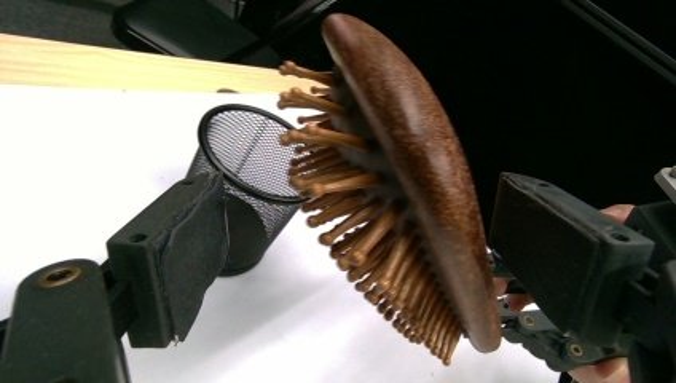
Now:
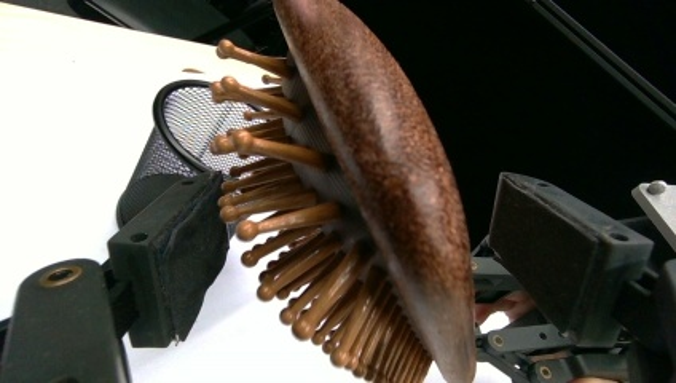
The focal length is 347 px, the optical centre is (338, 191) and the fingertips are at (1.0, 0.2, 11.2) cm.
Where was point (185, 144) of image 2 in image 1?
[225, 162]
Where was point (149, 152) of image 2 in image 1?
[193, 170]
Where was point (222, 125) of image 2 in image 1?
[257, 143]
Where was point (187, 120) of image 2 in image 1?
[226, 141]
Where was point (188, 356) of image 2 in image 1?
[224, 358]
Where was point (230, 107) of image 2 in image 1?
[264, 127]
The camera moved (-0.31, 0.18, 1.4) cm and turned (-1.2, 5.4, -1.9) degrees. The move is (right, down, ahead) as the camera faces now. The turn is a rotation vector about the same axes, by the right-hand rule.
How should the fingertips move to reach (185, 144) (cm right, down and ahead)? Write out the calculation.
Same point in image 1: (225, 162)
Lens distortion: small
With the camera's turn undone = (225, 162) rotated by (1.2, -5.4, 1.9) degrees = (188, 149)
Parallax in y = 149 - 144 = 5 px, too small to triangulate
Depth ≈ 24.2 cm
Right of the camera = (x - centre x) * depth / focal length = (185 - 338) * 24.2 / 347 = -10.7 cm
Down from the camera = (y - centre y) * depth / focal length = (144 - 191) * 24.2 / 347 = -3.3 cm
Offset = (right, down, depth) - fingertips = (-10.7, -3.3, 24.2) - (1.0, 0.2, 11.2) = (-11.7, -3.5, 13.0) cm
Between the fingers? no
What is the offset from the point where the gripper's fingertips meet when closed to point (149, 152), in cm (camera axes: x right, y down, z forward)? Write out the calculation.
Same point in image 1: (193, 170)
Lens distortion: small
With the camera's turn undone = (193, 170) rotated by (1.2, -5.4, 1.9) degrees = (154, 156)
Parallax in x = 154 - 149 = 5 px, too small to triangulate
Depth ≈ 20.4 cm
Right of the camera = (x - centre x) * depth / focal length = (149 - 338) * 20.4 / 347 = -11.1 cm
Down from the camera = (y - centre y) * depth / focal length = (152 - 191) * 20.4 / 347 = -2.3 cm
Offset = (right, down, depth) - fingertips = (-11.1, -2.3, 20.4) - (1.0, 0.2, 11.2) = (-12.1, -2.5, 9.2) cm
Between the fingers? no
